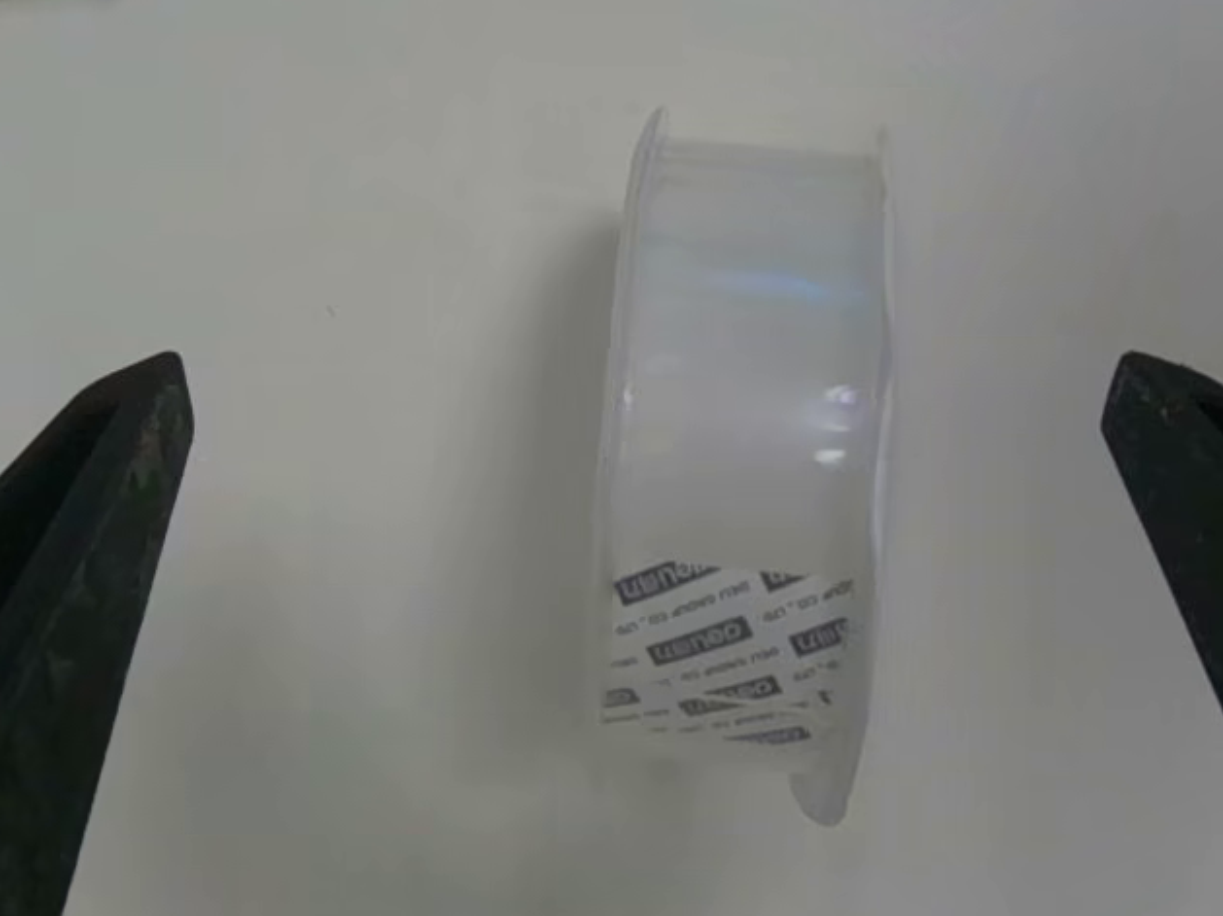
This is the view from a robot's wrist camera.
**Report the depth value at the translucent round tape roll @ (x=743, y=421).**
15.4cm

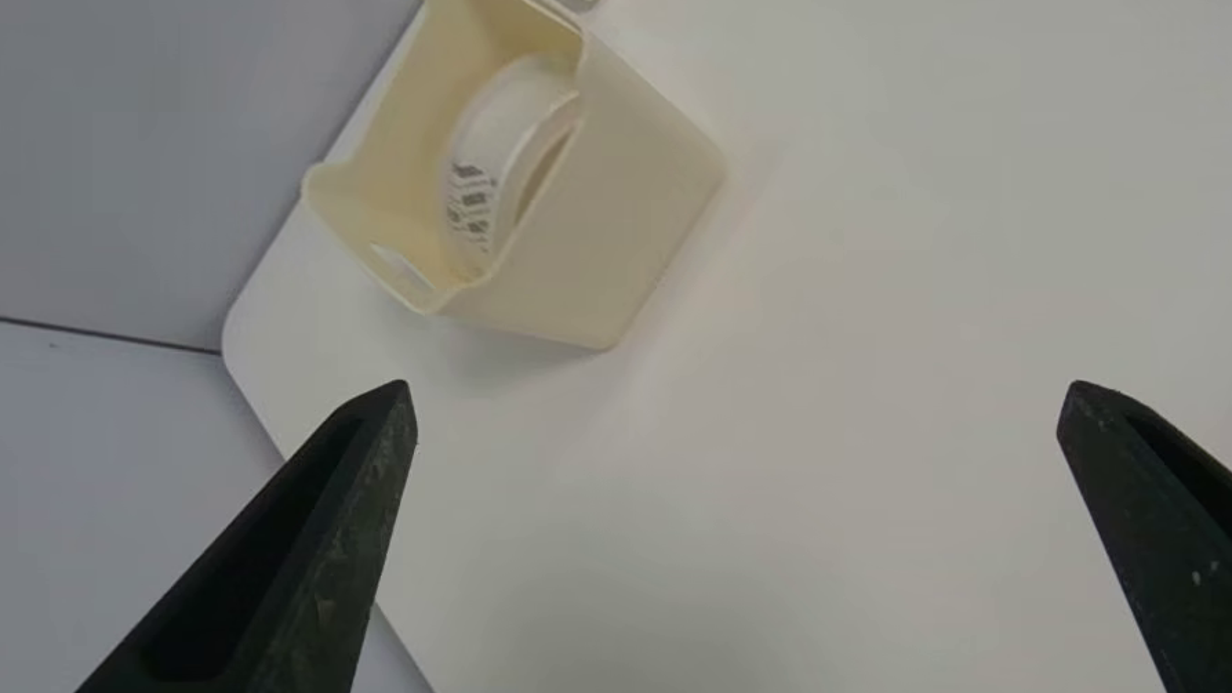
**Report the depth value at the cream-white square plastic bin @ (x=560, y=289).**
37.5cm

